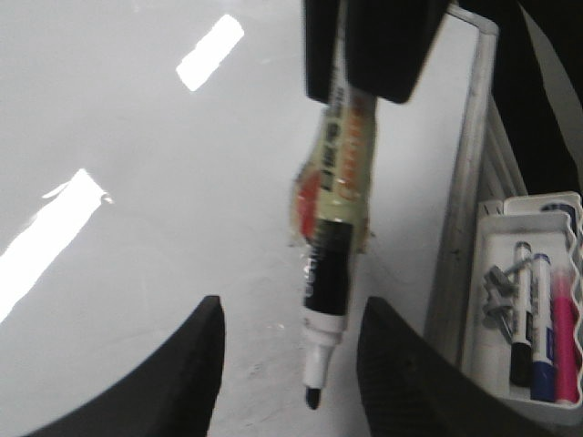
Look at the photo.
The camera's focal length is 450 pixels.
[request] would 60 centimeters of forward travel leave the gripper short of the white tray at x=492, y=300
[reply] nope
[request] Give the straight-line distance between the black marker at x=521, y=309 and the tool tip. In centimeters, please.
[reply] 35.3 centimeters
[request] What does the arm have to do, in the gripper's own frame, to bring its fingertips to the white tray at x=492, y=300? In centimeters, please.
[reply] right by 18.5 centimeters, down by 15.6 centimeters, forward by 25.1 centimeters
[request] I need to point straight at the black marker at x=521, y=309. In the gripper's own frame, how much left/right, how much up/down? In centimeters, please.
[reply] right by 20.5 centimeters, down by 15.7 centimeters
